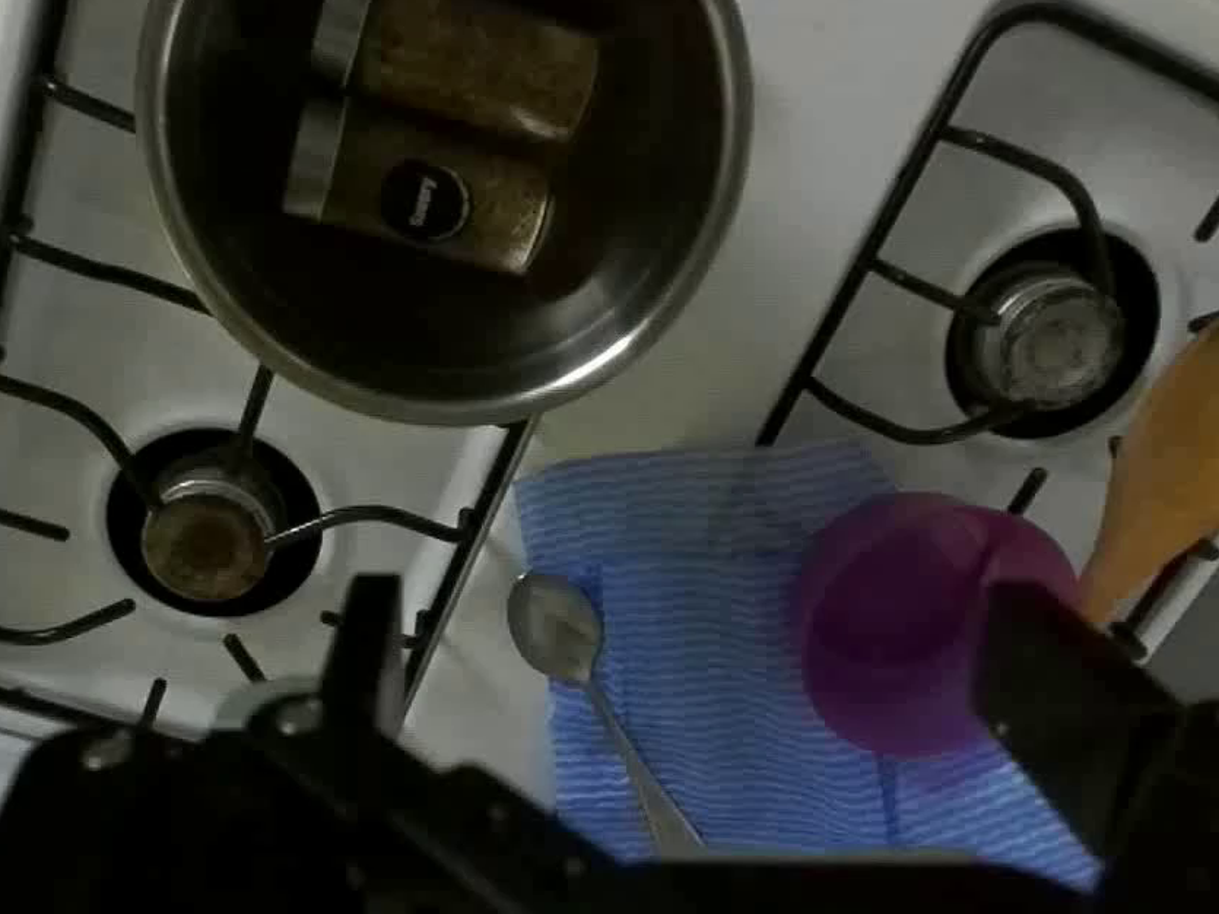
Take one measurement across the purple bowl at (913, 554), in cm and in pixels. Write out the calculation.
Physical size ≈ 11.7 cm
Edge pixels: (840, 734), (982, 508)
Apparent size = √((982 - 840)² + (734 - 508)²) = 267 px
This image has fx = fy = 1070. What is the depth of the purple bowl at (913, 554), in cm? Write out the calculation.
Depth = focal length · physical size / apparent size = 1070 · 11.7 / 267 = 46.9 cm
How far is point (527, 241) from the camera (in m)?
0.394
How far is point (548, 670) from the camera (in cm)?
51.4
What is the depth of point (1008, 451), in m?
0.501
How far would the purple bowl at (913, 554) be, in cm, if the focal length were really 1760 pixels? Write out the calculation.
Depth = focal length · physical size / apparent size = 1760 · 11.7 / 267 = 77.1 cm
